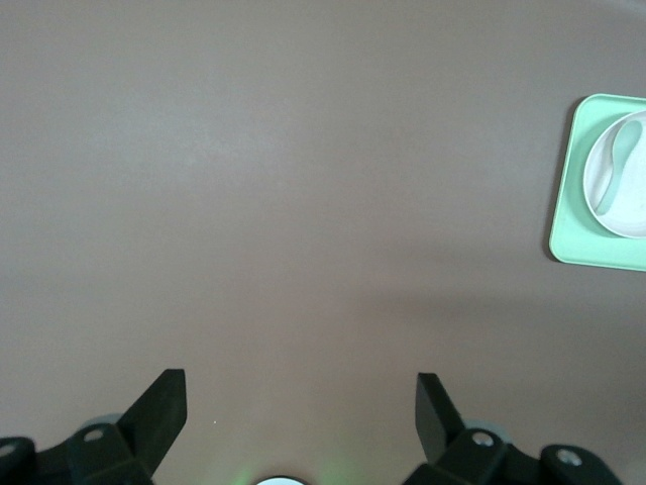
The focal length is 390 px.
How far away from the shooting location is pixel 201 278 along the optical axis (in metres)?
0.654

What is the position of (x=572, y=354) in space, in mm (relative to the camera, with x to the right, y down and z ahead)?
(428, 186, 673)

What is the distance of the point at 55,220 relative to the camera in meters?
0.641

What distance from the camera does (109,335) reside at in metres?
0.669

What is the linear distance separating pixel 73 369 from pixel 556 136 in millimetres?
901

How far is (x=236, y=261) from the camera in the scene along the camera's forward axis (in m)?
0.650

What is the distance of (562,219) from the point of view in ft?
2.082

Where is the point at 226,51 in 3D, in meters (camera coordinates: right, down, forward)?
(-0.154, -0.303, 0.603)

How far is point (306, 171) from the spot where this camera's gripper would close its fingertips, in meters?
0.500

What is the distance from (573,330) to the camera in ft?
2.187

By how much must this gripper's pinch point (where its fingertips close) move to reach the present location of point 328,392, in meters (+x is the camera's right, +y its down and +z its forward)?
(0.014, 0.193, 0.519)

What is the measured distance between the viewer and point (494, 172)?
628 millimetres

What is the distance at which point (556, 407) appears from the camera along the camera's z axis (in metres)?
0.687

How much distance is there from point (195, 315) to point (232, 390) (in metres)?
0.148

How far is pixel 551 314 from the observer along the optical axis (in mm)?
663

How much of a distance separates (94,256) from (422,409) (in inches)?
26.07

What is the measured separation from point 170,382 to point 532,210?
0.645 m

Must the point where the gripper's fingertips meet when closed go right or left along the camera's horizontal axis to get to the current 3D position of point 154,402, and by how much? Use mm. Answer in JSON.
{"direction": "left", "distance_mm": 45}

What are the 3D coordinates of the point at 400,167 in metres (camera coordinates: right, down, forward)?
(0.119, -0.128, 0.628)

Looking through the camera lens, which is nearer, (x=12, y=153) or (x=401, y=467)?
(x=12, y=153)

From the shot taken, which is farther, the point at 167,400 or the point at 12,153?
the point at 12,153

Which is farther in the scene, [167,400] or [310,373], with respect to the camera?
[310,373]

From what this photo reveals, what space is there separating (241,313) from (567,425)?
0.611 meters

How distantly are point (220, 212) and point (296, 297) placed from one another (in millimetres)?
187

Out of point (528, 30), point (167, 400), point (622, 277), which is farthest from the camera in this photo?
point (622, 277)

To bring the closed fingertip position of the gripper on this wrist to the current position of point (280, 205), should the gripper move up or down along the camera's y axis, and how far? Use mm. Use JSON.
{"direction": "up", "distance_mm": 129}

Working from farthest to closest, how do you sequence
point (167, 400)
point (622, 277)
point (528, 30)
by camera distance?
point (622, 277) → point (528, 30) → point (167, 400)
